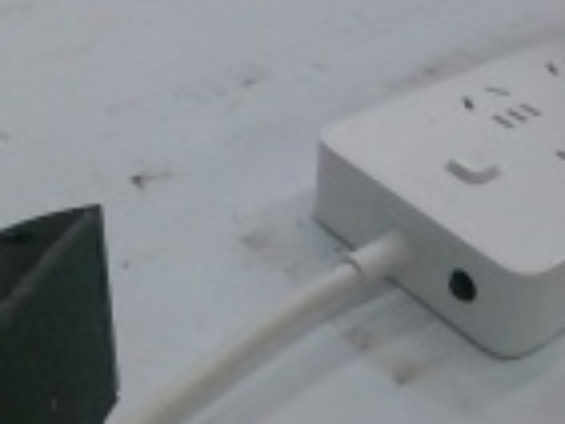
* **the point at (542, 178) range from camera:** 10 inches
* **deeper of the point at (318, 330) and the point at (22, 354):** the point at (318, 330)
* **camera range to the point at (190, 114):** 13 inches
